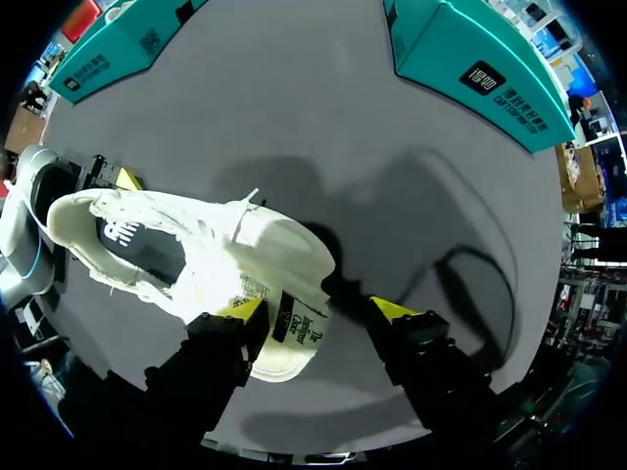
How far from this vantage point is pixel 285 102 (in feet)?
0.664

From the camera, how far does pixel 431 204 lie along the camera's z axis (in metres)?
0.213

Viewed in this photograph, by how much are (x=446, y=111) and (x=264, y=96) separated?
246 millimetres

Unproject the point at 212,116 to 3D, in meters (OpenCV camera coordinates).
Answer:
(-0.123, -0.127, 0.194)

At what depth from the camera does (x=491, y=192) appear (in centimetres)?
22.4

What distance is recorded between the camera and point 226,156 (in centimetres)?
19.5

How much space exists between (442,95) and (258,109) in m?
0.260

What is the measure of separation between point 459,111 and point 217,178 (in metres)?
0.344

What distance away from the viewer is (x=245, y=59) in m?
0.200

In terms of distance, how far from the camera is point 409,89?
21.7 centimetres

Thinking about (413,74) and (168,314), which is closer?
(168,314)

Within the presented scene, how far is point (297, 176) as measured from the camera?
0.200m

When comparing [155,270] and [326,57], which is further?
[326,57]

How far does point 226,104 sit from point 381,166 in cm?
19.2

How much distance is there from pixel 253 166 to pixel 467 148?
0.282 metres

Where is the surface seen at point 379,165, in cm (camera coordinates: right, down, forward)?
(6.6, -6.3, 20.8)

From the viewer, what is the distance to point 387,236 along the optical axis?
0.206m

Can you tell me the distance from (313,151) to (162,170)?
178 millimetres

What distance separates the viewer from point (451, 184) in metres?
0.216

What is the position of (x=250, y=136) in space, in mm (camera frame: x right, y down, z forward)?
(-72, -94, 198)
